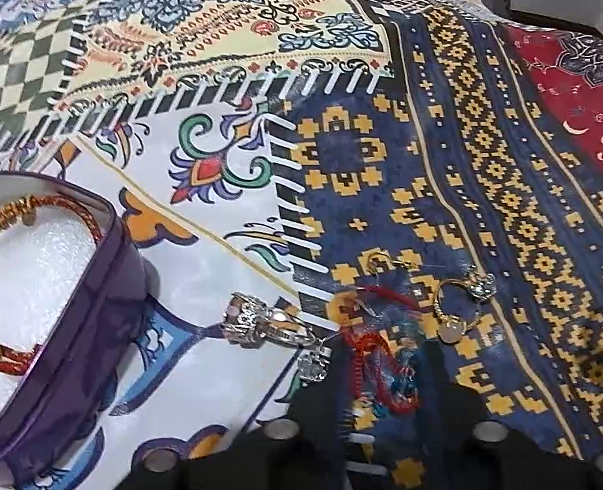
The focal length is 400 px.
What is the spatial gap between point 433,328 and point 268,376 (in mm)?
57

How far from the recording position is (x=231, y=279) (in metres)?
0.135

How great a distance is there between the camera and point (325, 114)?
0.171 m

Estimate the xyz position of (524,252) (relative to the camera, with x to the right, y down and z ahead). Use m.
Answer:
(0.094, 0.003, 0.151)

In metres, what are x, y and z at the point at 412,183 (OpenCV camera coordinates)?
(0.049, -0.028, 0.170)

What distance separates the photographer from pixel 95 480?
91 mm

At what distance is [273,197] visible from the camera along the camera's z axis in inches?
6.22

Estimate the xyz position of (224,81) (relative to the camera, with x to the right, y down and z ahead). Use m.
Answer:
(-0.037, -0.073, 0.168)

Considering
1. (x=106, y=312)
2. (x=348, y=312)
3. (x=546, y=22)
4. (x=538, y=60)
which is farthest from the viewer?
(x=546, y=22)

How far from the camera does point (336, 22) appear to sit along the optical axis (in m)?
0.194

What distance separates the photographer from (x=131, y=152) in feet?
0.537

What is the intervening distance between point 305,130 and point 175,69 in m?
0.071

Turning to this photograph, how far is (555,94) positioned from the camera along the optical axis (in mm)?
193

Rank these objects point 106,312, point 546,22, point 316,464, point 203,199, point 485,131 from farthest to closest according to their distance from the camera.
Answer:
point 546,22 > point 485,131 > point 203,199 > point 106,312 > point 316,464

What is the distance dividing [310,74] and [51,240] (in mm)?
128

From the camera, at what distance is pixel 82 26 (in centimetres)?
18.6

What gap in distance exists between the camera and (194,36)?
178 mm

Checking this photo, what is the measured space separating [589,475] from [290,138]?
159 mm

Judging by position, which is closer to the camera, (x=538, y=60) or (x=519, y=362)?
(x=519, y=362)

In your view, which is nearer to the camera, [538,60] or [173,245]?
[173,245]

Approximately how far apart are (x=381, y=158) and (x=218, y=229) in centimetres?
7.7

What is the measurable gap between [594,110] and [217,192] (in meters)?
0.204
